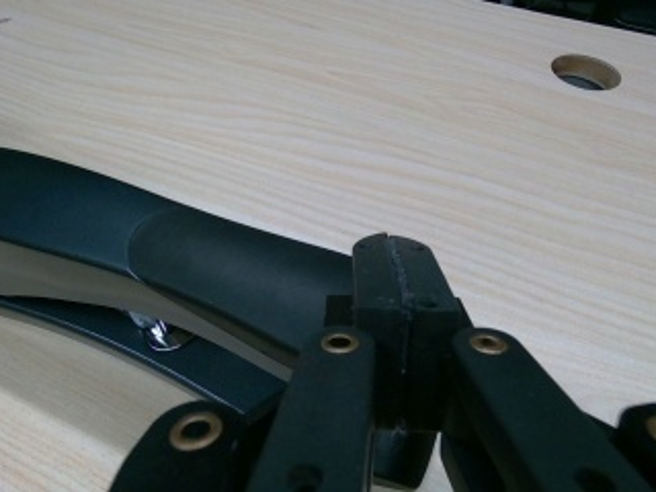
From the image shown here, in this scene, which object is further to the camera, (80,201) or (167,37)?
(167,37)

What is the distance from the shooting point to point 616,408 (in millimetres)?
170

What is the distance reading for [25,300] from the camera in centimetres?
18.8

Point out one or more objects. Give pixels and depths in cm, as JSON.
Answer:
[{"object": "stapler", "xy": [121, 255], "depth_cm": 14.1}]

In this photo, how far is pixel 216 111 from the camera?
29.3 cm

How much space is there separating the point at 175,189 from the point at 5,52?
0.21 metres

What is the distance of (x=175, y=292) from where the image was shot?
12.0 centimetres

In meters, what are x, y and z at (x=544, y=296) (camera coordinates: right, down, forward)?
(0.101, 0.023, 0.202)

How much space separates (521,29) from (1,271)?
15.32 inches

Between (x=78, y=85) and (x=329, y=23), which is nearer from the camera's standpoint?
(x=78, y=85)

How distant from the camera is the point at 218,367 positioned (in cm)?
17.0

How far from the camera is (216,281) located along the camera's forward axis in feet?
0.39

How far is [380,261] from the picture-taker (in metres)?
0.10

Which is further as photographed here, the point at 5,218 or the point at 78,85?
the point at 78,85

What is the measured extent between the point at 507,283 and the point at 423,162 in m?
0.09

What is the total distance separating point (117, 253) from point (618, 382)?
0.20 meters

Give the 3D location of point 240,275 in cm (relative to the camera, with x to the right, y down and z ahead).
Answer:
(-2.3, 0.8, 12.2)

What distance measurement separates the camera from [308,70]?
0.32 m
